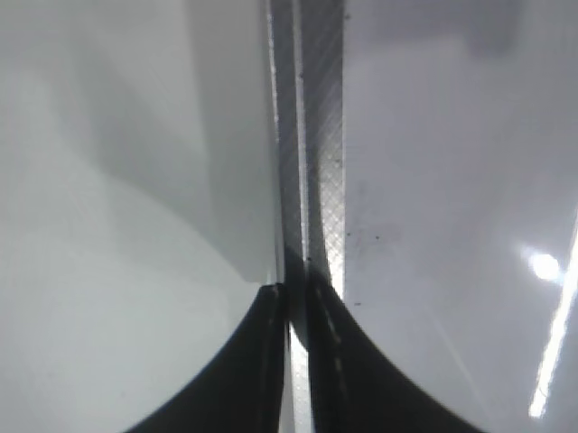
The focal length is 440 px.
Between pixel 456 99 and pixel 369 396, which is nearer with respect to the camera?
pixel 369 396

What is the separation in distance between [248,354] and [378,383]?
0.079 ft

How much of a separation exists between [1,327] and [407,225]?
5.47 inches

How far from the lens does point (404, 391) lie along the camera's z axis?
0.071 m

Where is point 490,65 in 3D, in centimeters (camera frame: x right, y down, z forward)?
(5.4, -3.7, 12.1)

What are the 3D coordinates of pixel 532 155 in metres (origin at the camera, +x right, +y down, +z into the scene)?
(0.072, -0.014, 0.133)

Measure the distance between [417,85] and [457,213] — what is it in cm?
4.3

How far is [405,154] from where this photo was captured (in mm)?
128

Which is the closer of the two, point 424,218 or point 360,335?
point 360,335

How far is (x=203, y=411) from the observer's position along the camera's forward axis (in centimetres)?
6.5

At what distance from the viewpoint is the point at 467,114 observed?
0.412ft

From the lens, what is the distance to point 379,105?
12.1 centimetres

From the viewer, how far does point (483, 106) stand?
0.411ft

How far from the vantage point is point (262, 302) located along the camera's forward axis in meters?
0.104

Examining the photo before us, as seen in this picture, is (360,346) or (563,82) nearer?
(360,346)

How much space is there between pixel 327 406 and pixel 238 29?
92 mm

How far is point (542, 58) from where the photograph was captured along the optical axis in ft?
0.399

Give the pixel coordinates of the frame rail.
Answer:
[320, 136]
